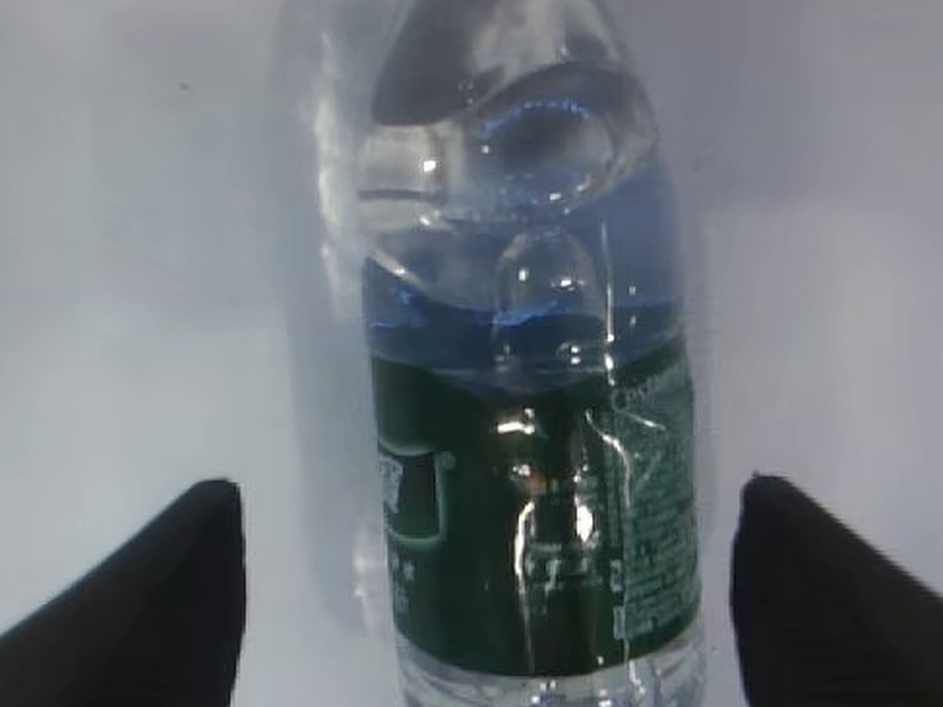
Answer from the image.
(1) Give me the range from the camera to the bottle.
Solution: 156 millimeters
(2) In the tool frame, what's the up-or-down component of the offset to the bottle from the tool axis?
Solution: up by 17 millimeters
